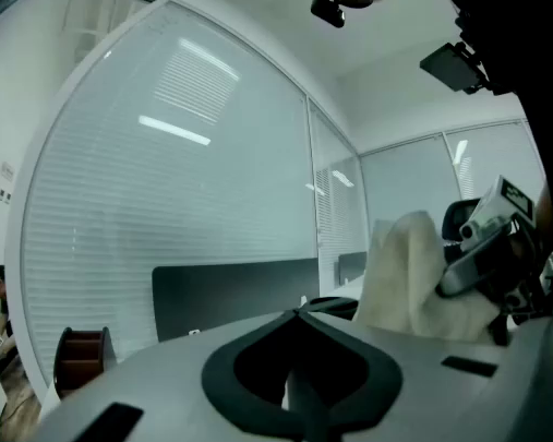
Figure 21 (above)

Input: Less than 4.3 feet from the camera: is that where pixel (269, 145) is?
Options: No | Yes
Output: Yes
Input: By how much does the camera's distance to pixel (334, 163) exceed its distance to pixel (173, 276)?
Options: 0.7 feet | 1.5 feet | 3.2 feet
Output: 3.2 feet
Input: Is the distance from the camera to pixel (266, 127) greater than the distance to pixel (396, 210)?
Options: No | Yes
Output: No
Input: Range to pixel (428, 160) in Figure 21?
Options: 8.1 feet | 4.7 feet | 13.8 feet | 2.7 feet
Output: 4.7 feet
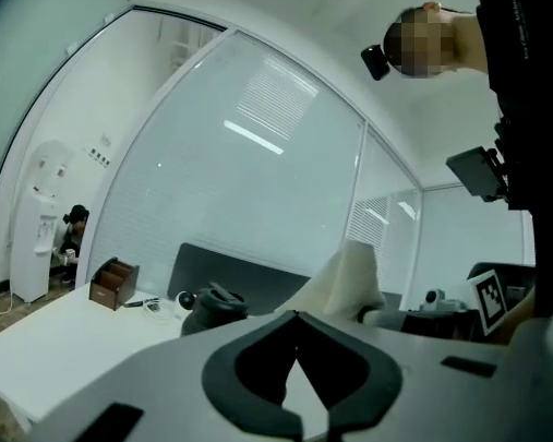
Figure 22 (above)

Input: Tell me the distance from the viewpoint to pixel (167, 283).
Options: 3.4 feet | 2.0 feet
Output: 2.0 feet
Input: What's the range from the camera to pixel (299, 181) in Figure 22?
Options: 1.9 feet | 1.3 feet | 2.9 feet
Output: 2.9 feet
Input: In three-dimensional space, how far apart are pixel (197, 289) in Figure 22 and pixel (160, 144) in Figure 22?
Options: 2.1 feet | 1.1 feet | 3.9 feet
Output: 2.1 feet
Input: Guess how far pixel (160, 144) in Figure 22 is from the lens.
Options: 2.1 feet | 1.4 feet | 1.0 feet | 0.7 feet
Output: 2.1 feet
